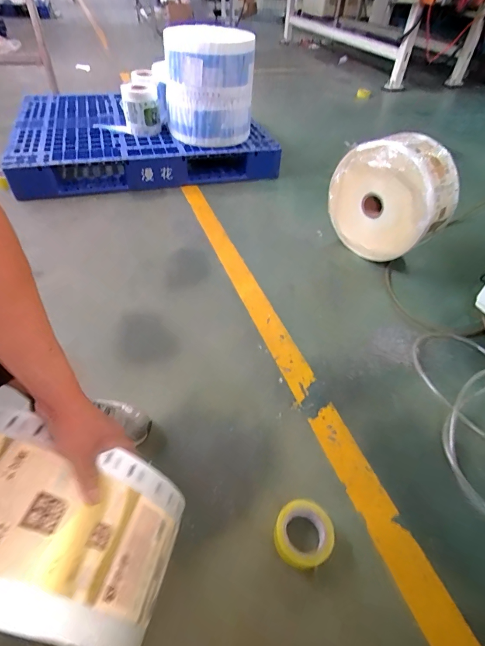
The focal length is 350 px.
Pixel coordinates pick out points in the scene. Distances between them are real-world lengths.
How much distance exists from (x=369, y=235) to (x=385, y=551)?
39.15 inches

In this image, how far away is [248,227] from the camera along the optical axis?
5.160 feet

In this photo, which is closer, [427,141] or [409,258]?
[427,141]

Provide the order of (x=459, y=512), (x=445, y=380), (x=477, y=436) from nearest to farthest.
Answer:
(x=459, y=512)
(x=477, y=436)
(x=445, y=380)

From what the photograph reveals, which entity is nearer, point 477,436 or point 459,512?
point 459,512

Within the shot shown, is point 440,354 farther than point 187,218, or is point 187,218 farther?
point 187,218

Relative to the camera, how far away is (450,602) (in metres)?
0.631

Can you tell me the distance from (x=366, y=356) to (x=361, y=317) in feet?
0.697

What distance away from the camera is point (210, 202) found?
65.02 inches

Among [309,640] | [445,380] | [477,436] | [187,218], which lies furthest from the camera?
[187,218]

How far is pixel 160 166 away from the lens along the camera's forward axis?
1537 millimetres

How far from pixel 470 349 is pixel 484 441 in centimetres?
31.5

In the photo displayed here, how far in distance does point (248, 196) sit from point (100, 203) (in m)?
0.678

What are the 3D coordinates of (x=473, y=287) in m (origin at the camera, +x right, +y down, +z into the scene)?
(0.777, -0.118, 1.170)

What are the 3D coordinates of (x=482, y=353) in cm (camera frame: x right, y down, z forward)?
(72.3, 9.3, 105.0)

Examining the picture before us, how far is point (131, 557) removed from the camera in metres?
0.418

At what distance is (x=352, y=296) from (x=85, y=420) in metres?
1.055

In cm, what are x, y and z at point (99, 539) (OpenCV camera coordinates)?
(-16.2, 24.6, 39.4)

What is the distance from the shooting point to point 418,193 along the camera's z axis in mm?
1063

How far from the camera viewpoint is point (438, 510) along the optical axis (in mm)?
730

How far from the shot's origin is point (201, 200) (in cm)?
152.4

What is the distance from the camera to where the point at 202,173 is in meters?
1.620

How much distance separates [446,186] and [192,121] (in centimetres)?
104.9
